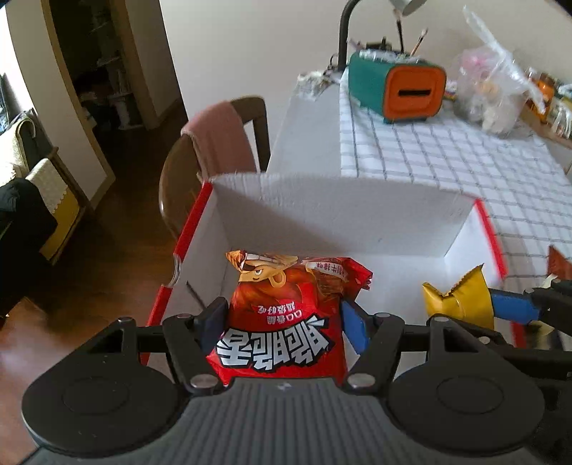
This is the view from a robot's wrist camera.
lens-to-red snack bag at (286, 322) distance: 12.9 cm
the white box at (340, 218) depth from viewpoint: 28.0 cm
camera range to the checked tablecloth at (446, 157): 44.2 cm
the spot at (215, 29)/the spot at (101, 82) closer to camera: The spot at (215, 29)
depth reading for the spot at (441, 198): 23.3 cm
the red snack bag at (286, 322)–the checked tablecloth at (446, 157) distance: 49.2 cm
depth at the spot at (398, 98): 46.4 cm
